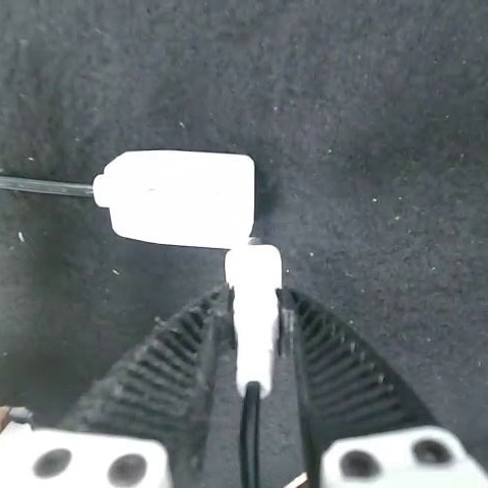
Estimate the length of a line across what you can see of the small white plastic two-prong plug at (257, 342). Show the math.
Real size: about 3.9 cm
Opposite edges: (251, 245), (261, 397)
Apparent size = sqrt((261 - 251)^2 + (397 - 245)^2) = 152 px
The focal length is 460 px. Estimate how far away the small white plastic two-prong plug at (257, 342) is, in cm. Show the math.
Distance = focal length * real size / apparent size = 460 * 3.9 / 152 = 11.8 cm
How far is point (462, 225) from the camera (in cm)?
17.1
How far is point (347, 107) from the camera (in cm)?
15.4
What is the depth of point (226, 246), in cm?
16.1
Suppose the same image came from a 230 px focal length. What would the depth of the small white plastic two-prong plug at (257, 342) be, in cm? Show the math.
Distance = focal length * real size / apparent size = 230 * 3.9 / 152 = 5.9 cm
